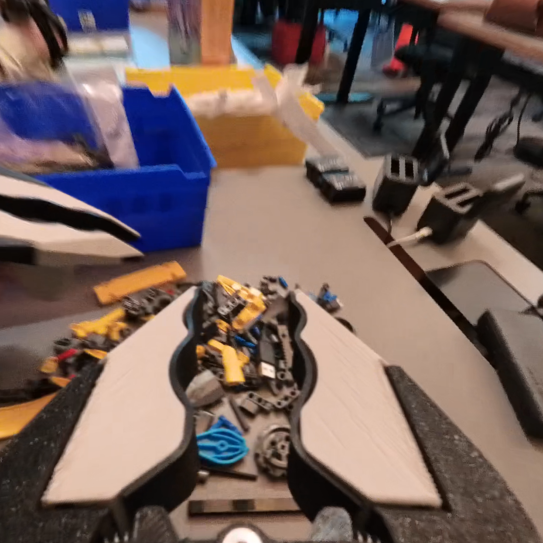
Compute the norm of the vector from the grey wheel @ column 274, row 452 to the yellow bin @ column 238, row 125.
around 500 millimeters
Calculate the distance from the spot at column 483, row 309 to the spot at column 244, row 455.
around 320 millimeters
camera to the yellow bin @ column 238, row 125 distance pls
around 590 millimeters
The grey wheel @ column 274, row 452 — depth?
around 239 millimeters
